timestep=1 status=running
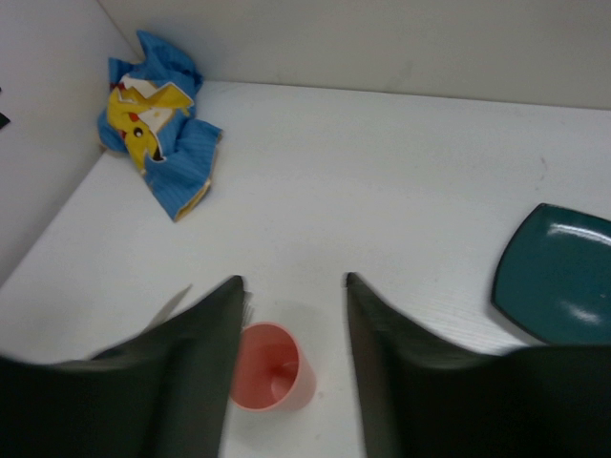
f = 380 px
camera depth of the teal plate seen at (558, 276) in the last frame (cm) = 45
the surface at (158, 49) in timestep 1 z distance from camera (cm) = 77
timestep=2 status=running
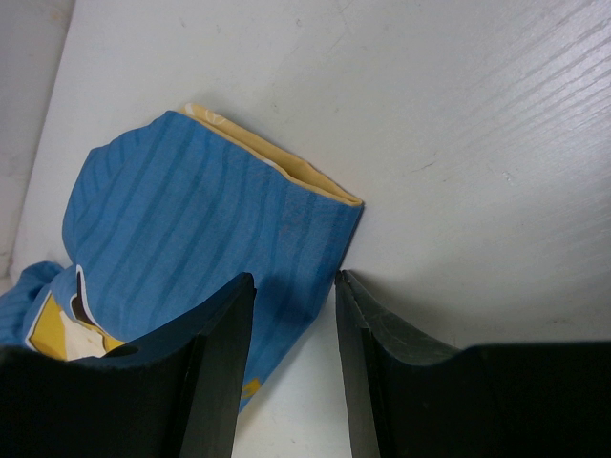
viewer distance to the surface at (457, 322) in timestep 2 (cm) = 12
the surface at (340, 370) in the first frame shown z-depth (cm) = 47
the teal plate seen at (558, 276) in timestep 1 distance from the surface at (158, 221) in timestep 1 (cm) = 62
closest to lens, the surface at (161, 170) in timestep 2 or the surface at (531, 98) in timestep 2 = surface at (531, 98) in timestep 2
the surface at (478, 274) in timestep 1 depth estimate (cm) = 49
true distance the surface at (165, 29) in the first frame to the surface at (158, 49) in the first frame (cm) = 4
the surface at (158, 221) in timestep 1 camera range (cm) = 67
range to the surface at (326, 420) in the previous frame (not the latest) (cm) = 45
